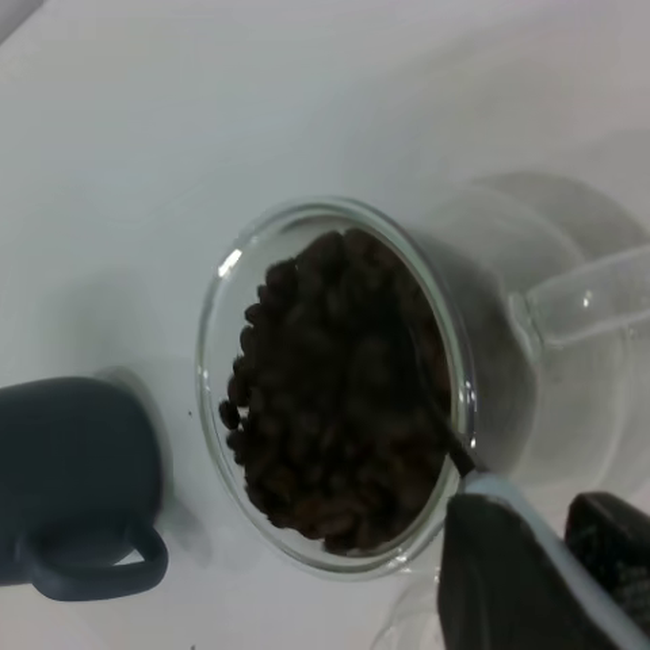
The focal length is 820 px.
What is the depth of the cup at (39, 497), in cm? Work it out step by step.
Real size ≈ 9.5 cm
Endpoints: (31, 383), (47, 596)
Apparent size = √((47 − 31)² + (596 − 383)²) = 214 px
Distance = focal length × real size / apparent size = 820 × 9.5 / 214 = 36.4 cm
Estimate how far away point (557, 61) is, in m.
0.22
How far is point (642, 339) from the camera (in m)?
0.21
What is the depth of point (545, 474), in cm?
23.2
